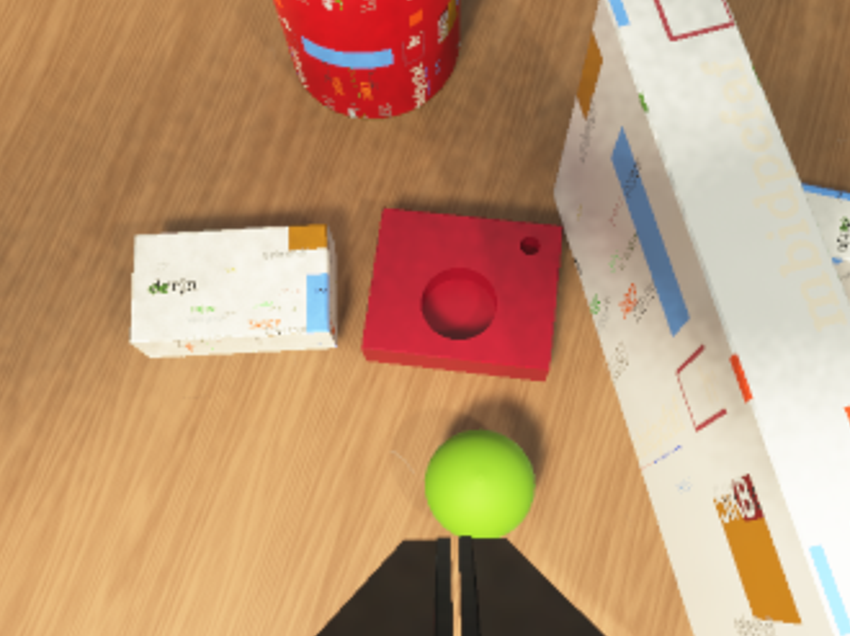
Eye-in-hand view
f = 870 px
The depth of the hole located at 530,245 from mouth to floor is 9 millimetres.
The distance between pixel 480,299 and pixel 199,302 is 110 millimetres.
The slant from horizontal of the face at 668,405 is 90°.
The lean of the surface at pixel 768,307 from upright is 90°.
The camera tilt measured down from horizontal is 73°.
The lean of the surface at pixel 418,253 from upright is 90°.
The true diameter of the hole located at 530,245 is 8 millimetres.
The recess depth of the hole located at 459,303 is 13 millimetres.
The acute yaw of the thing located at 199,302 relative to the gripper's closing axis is 1°.
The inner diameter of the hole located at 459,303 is 29 millimetres.
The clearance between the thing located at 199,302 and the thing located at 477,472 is 60 millimetres.
